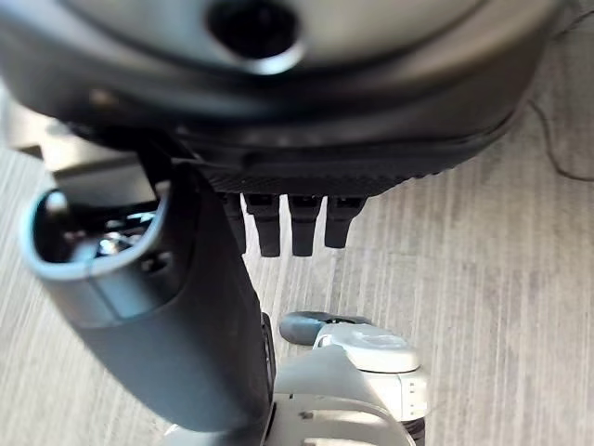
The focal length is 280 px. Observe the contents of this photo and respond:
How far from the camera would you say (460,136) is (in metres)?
0.061

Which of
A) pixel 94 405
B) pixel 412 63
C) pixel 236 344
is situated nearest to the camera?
pixel 412 63

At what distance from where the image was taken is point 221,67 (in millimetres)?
52

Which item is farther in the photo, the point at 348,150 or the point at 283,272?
the point at 283,272

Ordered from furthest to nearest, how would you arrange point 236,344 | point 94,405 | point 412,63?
point 94,405 → point 236,344 → point 412,63

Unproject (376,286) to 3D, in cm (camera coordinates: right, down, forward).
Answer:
(18.1, 12.3, 63.4)

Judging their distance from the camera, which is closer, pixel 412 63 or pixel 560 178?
pixel 412 63

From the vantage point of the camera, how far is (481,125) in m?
0.060

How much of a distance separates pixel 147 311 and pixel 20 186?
2.972 ft

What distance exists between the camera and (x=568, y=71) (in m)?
0.637

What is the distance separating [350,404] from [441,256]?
1.794 ft

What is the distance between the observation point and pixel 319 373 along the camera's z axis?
0.219 m

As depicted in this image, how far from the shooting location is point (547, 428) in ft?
1.800

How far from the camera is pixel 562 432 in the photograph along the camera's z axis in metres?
0.542

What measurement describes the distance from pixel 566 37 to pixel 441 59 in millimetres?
961

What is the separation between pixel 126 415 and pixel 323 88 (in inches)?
29.63

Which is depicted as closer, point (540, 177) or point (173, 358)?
point (173, 358)

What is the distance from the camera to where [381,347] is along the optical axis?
0.313 m

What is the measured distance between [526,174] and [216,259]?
77.8 cm

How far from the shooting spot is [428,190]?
25.59 inches

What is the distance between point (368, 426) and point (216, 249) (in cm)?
13.2

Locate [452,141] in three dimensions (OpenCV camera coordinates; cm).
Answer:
(3.5, -2.0, 6.2)

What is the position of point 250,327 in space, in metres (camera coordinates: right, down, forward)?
(-0.014, 0.030, 0.087)
